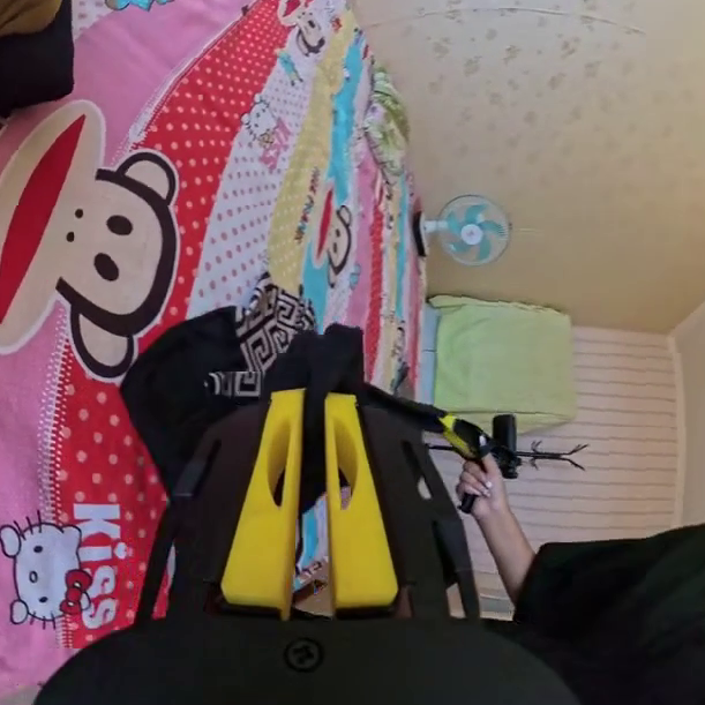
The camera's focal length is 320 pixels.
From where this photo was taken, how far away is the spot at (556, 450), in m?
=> 2.482 meters or so.
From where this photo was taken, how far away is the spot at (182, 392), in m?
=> 0.287 meters or so.
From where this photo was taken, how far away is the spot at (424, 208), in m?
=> 1.897 meters or so.
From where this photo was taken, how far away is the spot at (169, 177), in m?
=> 0.284 meters or so.
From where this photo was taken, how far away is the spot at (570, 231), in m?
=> 1.813 meters or so.
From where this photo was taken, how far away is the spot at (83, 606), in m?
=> 0.152 meters or so.
